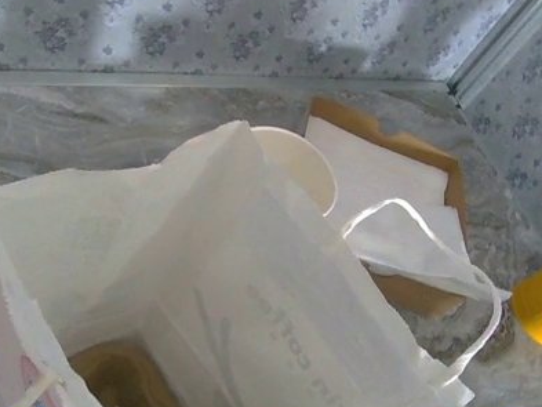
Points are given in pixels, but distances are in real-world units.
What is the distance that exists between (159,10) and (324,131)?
238 millimetres

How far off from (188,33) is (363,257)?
33.7cm

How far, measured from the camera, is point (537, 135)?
0.859 m

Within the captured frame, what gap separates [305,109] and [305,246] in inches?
20.64

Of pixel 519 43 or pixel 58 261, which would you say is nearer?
pixel 58 261

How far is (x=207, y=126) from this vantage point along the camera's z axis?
65.3cm

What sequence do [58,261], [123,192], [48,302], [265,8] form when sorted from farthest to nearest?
[265,8], [48,302], [58,261], [123,192]

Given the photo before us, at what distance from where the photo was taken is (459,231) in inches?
24.92

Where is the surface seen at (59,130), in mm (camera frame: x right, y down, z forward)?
(-221, -76, 569)

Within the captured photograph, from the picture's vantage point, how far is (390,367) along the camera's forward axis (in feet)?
0.721

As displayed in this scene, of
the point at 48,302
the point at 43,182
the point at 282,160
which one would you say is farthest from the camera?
the point at 282,160

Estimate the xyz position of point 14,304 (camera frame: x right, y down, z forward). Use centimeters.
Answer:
(-7.8, 3.0, 16.0)

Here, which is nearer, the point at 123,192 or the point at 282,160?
the point at 123,192

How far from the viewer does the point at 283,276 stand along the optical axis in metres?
0.255

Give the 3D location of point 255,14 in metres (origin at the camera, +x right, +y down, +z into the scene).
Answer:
(-0.019, -0.229, 0.676)

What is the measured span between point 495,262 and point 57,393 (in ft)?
2.169

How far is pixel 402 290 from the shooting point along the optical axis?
1.914 ft

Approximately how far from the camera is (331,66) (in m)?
0.812

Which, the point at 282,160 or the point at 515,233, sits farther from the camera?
the point at 515,233

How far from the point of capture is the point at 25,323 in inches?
6.29

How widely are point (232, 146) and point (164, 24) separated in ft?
1.470

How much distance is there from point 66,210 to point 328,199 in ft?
0.774

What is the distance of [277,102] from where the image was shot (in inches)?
28.68
